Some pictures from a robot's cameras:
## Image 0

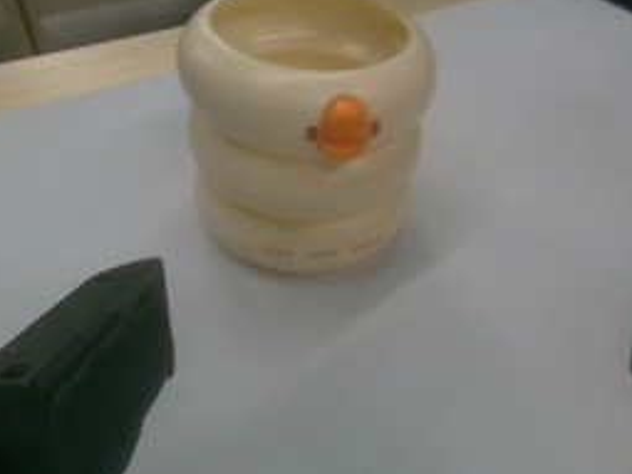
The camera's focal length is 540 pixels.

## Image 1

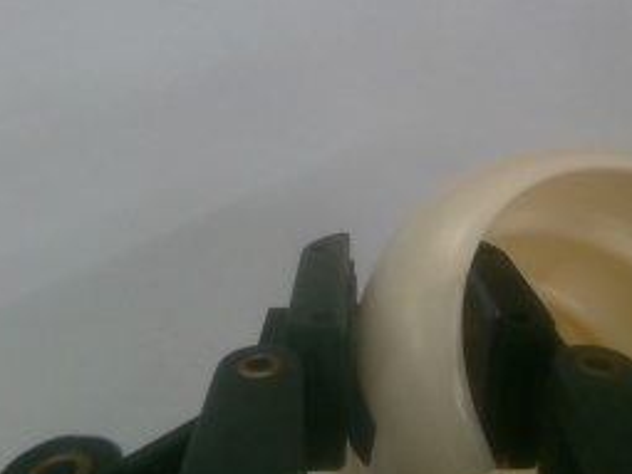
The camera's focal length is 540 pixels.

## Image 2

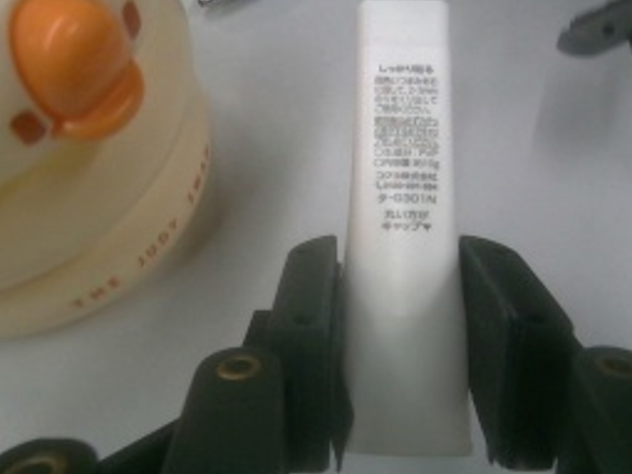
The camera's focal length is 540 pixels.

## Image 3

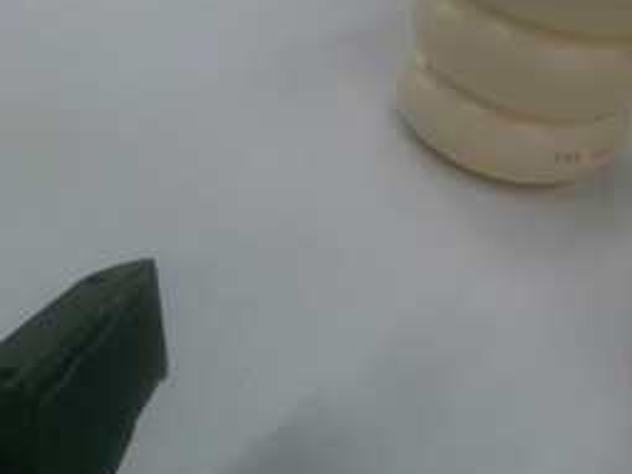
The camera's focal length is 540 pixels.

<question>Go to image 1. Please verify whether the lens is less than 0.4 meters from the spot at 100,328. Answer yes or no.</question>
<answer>yes</answer>
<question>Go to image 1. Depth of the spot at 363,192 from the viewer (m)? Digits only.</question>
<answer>0.211</answer>
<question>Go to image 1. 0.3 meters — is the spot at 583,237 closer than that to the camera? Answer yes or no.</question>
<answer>yes</answer>
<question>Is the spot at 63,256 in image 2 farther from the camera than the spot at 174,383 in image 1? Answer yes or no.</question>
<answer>no</answer>
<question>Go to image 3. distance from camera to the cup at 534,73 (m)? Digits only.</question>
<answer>0.181</answer>
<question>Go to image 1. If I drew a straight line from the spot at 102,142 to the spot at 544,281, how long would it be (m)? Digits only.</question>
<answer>0.161</answer>
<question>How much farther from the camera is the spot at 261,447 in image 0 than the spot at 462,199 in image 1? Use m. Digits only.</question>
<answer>0.103</answer>
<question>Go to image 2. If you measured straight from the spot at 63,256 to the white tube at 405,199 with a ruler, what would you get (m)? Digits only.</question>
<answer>0.074</answer>
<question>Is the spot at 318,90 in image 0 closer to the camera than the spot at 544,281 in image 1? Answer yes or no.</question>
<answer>no</answer>
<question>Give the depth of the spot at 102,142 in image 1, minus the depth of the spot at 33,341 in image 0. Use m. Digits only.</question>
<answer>0.136</answer>
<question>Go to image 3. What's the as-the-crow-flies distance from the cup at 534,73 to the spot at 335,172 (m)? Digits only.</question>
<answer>0.082</answer>
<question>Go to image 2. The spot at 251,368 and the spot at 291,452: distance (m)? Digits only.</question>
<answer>0.016</answer>
